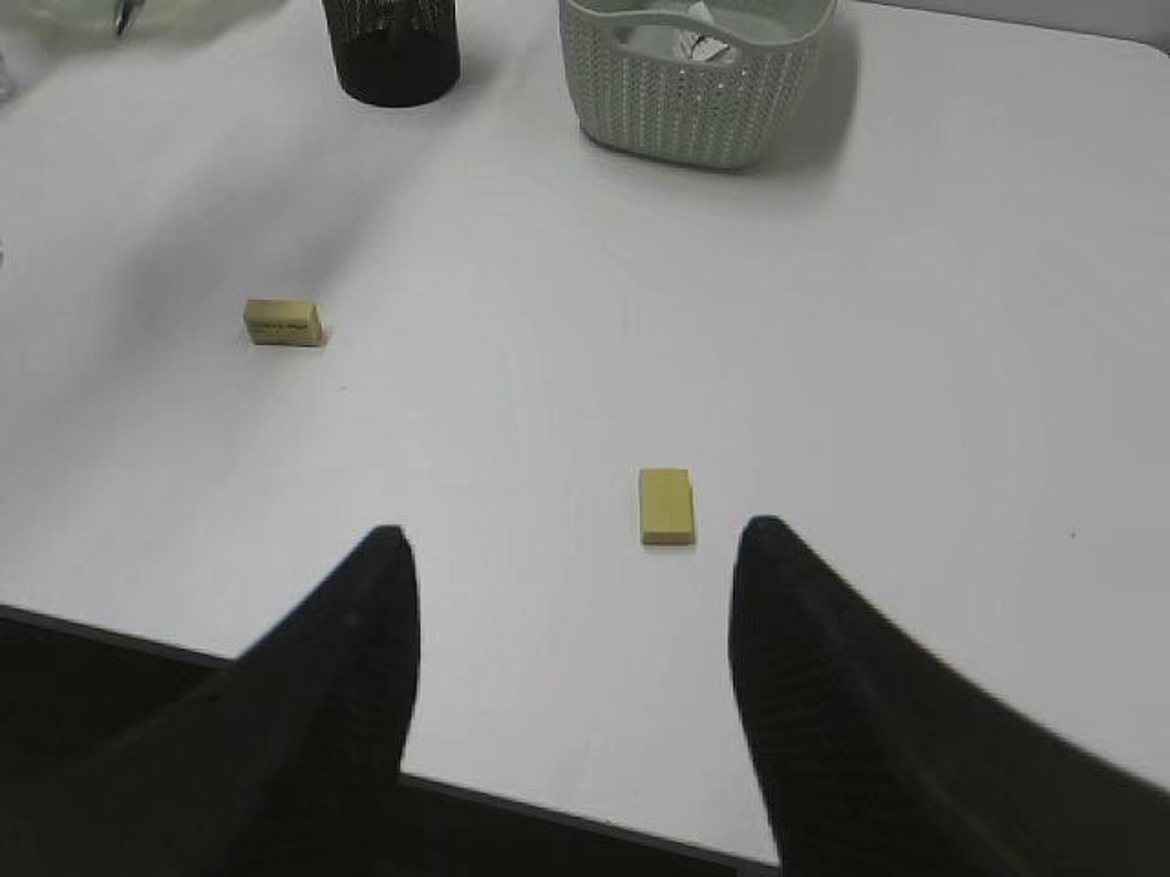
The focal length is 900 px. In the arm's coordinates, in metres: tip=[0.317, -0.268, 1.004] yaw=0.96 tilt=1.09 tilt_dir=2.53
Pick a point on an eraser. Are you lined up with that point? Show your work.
Eraser: pixel (668, 507)
Where the gripper would land if lowered vertically: below the picture
Error right in the picture ~ 0.041 m
Error up in the picture ~ 0.144 m
Picture right, in the arm's axes = (cos(yaw), sin(yaw)) = (cos(0.96), sin(0.96)) = (0.574, 0.819)
Picture up, in the arm's axes = (-sin(yaw), cos(yaw)) = (-0.819, 0.574)
Move = error right * picture right + error up * picture up = 0.041 * (0.574, 0.819) + 0.144 * (-0.819, 0.574) = (-0.094, 0.116) m
New position = tip + move = (0.317, -0.268) + (-0.094, 0.116) = (0.223, -0.152) m
Distance to move = sqrt((-0.094)**2 + 0.116**2) = 0.149 m
Lined up (within 0.02 m)? 0.149 >= 0.02, so no
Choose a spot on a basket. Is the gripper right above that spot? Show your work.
Basket: pixel (651, 101)
Where the gripper would land if lowered vertically: below the picture
Error right in the picture ~ 0.048 m
Error up in the picture ~ 0.380 m
Picture right, in the arm's axes = (cos(yaw), sin(yaw)) = (cos(0.96), sin(0.96)) = (0.574, 0.819)
Picture up, in the arm's axes = (-sin(yaw), cos(yaw)) = (-0.819, 0.574)
Move = error right * picture right + error up * picture up = 0.048 * (0.574, 0.819) + 0.380 * (-0.819, 0.574) = (-0.284, 0.257) m
New position = tip + move = (0.317, -0.268) + (-0.284, 0.257) = (0.033, -0.011) m
Distance to move = sqrt((-0.284)**2 + 0.257**2) = 0.383 m
Lined up (within 0.02 m)? 0.383 >= 0.02, so no
